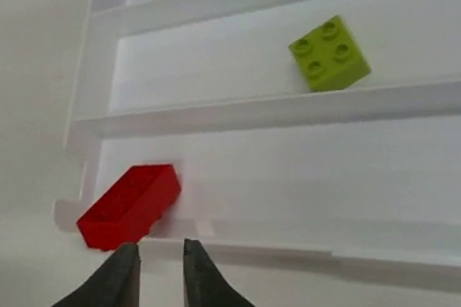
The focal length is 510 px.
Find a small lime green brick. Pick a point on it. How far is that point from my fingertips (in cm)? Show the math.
Where the fingertips would meet: pixel (160, 253), depth ≈ 14.9 cm
Small lime green brick: pixel (329, 57), depth ≈ 26.9 cm
Forward = object depth - fingertip depth = 26.9 - 14.9 = 12.0 cm
Right of the fingertips ≈ 8.5 cm
Down from the fingertips ≈ -8.8 cm
Straight-line distance = √(forward² + right² + down²) = √(12.0² + 8.5² + (-8.8)²) = 17.1 cm
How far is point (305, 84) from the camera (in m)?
0.29
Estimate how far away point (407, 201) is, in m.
0.25
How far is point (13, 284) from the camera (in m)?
0.39
